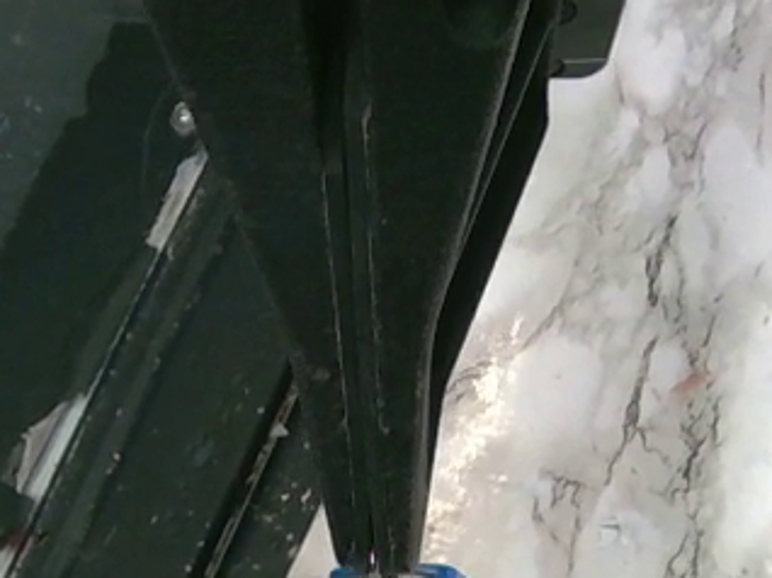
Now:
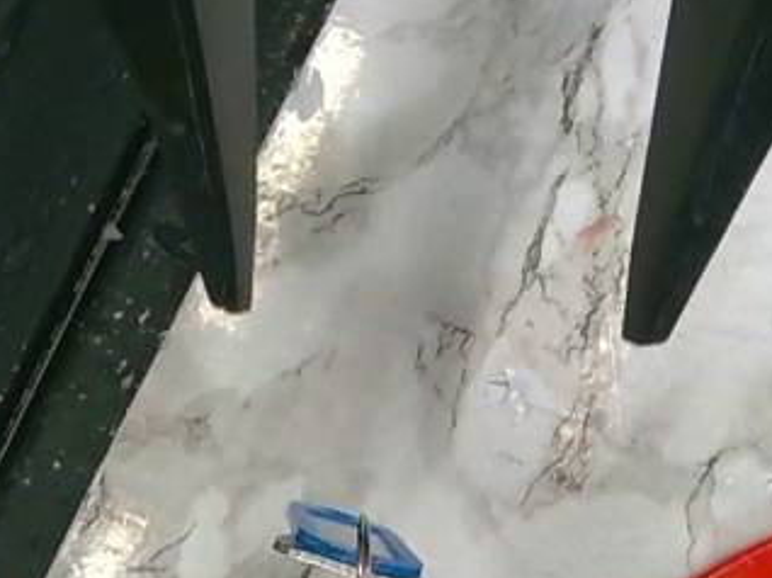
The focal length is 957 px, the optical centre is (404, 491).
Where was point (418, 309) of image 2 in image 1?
[532, 467]
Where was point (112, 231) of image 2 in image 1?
[280, 430]
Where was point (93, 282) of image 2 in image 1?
[265, 472]
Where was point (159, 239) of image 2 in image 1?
[314, 430]
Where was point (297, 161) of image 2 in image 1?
hidden
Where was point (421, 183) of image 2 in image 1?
[528, 362]
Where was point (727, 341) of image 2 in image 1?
out of view
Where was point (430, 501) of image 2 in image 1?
out of view
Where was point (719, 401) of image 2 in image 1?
out of view
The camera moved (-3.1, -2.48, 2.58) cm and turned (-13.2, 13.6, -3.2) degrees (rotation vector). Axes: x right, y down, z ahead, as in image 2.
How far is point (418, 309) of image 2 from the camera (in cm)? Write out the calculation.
Same point in image 1: (532, 467)
Lens distortion: small
Without the rotation = (532, 467) rotated by (13.2, -13.6, 3.2) degrees = (311, 242)
Disparity in x = 311 − 418 = -107 px
Pixels from centre = 311 − 404 = -93 px
Depth = (focal length × move right − pixels from centre × move ahead) / disparity = (957 × (-3.1) − (-93) × 2.58) / (-107) = (-2966.7 − (-239.94)) / (-107) = -2726.76 / (-107) = 25.5 cm
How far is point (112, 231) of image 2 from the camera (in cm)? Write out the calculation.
Same point in image 1: (280, 430)
Lens distortion: small
Without the rotation = (280, 430) rotated by (13.2, -13.6, 3.2) degrees = (35, 174)
Disparity in x = 35 − 112 = -77 px
Pixels from centre = 35 − 404 = -369 px
Depth = (focal length × move right − pixels from centre × move ahead) / disparity = (957 × (-3.1) − (-369) × 2.58) / (-77) = (-2966.7 − (-952.02)) / (-77) = -2014.68 / (-77) = 26.2 cm
